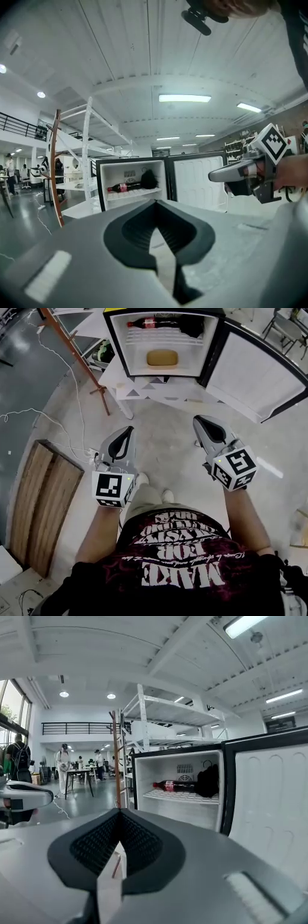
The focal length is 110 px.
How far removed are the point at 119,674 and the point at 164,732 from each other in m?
4.28

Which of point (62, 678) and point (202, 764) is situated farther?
point (62, 678)

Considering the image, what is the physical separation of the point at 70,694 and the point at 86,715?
165.4cm

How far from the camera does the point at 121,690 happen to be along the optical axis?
447.2 centimetres

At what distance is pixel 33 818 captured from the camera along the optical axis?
1157 millimetres

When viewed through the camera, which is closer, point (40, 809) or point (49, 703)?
point (40, 809)

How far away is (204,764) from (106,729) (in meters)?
6.51

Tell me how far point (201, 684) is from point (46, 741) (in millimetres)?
7669

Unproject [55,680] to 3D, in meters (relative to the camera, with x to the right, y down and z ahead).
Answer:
(-3.921, -3.732, 2.579)

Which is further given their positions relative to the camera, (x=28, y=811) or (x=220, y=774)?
(x=220, y=774)

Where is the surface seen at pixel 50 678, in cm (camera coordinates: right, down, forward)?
(-394.8, -369.1, 228.8)

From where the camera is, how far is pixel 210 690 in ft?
8.68

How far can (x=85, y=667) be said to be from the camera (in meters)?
1.05

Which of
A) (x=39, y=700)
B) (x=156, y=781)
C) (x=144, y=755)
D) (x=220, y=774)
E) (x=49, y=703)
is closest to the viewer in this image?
(x=220, y=774)

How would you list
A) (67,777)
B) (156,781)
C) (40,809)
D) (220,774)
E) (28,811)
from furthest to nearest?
(67,777), (40,809), (156,781), (220,774), (28,811)

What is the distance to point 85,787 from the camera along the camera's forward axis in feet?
11.51

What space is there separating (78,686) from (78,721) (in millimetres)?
2292

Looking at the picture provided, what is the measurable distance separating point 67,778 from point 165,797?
2798mm

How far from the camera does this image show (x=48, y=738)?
174.15 inches

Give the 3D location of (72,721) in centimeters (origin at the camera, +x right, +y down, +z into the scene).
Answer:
(-471.2, -285.4, 503.5)

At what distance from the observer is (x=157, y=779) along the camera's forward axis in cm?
73.1

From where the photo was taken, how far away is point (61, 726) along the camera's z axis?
15.768 feet

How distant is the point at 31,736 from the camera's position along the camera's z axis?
334.0cm
